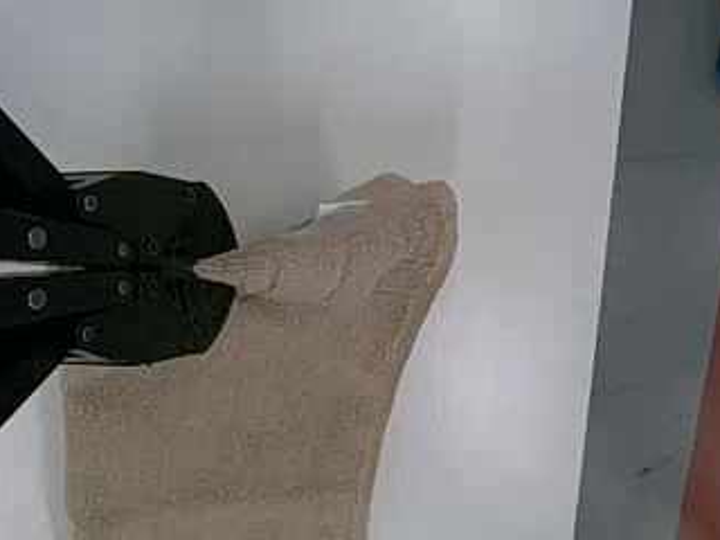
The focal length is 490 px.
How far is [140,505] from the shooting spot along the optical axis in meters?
0.28

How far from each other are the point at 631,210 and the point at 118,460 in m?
1.59

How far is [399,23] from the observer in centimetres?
25.8

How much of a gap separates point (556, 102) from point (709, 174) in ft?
5.53

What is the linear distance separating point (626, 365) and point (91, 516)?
5.839ft

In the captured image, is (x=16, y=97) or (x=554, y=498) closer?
(x=16, y=97)

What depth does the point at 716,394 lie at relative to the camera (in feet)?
6.34

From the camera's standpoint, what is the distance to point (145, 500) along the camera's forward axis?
27.5cm

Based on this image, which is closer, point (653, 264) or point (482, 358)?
point (482, 358)

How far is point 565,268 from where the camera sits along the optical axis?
346mm

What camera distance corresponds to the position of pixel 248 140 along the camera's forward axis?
249 mm

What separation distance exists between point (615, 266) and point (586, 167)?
1365 mm

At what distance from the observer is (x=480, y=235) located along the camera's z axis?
1.026 feet

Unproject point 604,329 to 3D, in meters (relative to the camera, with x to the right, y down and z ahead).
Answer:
(0.818, 0.200, 1.563)

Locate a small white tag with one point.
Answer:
(334, 208)

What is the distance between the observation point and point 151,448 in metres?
0.27

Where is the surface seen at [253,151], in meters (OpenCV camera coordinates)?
(-0.053, -0.060, 0.251)

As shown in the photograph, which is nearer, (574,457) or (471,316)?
(471,316)
